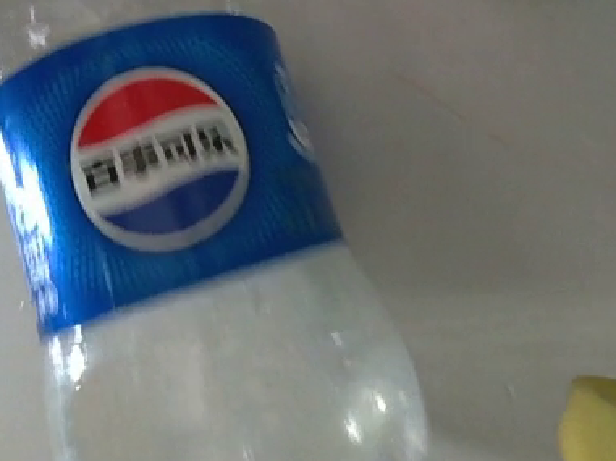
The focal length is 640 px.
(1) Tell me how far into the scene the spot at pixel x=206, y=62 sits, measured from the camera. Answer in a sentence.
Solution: In camera coordinates, the spot at pixel x=206, y=62 has a depth of 9.5 cm.
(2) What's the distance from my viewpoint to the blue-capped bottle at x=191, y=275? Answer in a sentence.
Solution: The estimated depth of the blue-capped bottle at x=191, y=275 from the camera is 9.1 cm.
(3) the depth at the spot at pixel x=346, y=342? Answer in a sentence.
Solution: In camera coordinates, the spot at pixel x=346, y=342 has a depth of 10.5 cm.
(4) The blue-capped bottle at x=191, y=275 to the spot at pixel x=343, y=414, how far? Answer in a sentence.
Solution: The blue-capped bottle at x=191, y=275 and the spot at pixel x=343, y=414 sit about 3.4 cm from each other.
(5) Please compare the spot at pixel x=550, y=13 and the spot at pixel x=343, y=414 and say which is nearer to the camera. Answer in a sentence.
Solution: Of the spot at pixel x=550, y=13 and the spot at pixel x=343, y=414, the camera is closer to the spot at pixel x=343, y=414.
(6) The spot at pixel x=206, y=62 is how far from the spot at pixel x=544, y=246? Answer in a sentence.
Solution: As the crow flies, the spot at pixel x=544, y=246 to the spot at pixel x=206, y=62 is 8.4 cm.
